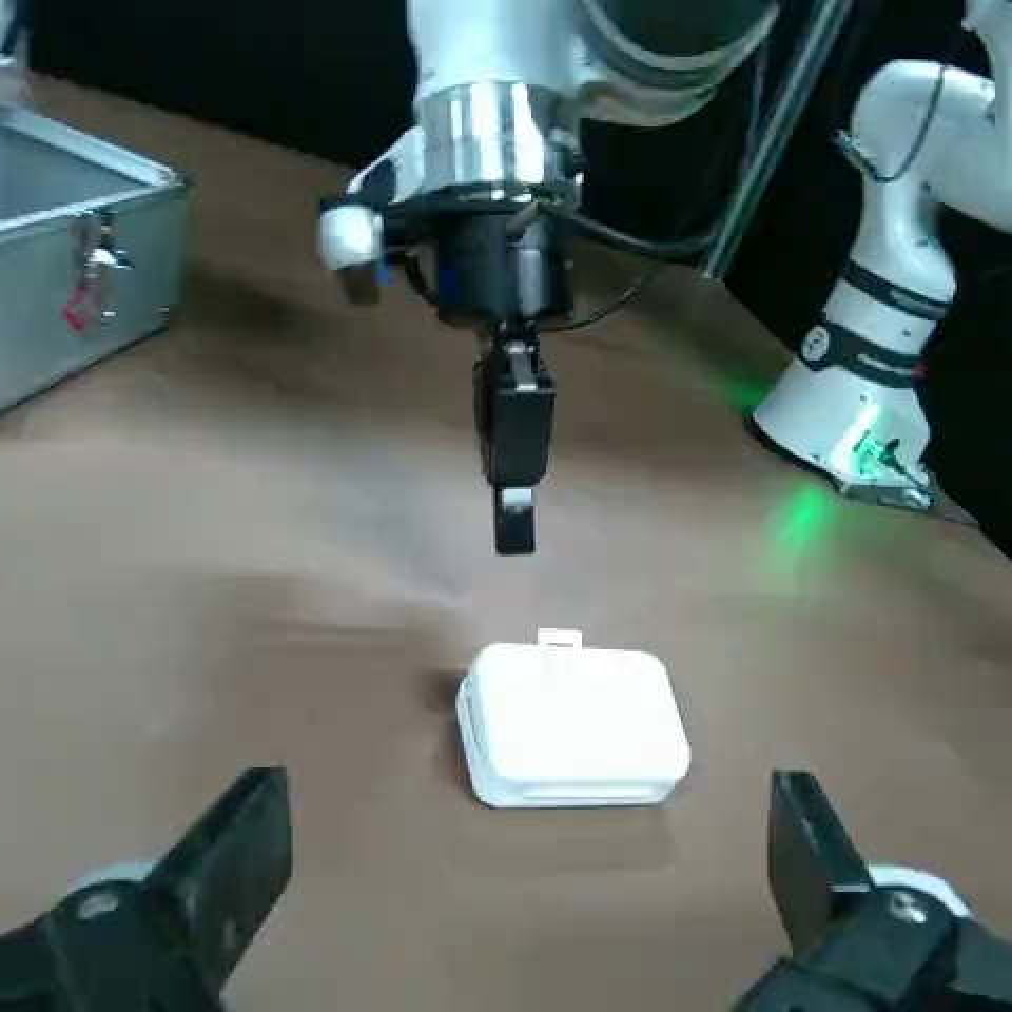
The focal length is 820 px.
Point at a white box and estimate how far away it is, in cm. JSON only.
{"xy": [570, 726], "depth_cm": 39.2}
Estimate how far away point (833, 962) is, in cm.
8.3
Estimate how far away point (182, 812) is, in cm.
33.2
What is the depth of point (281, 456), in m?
0.56
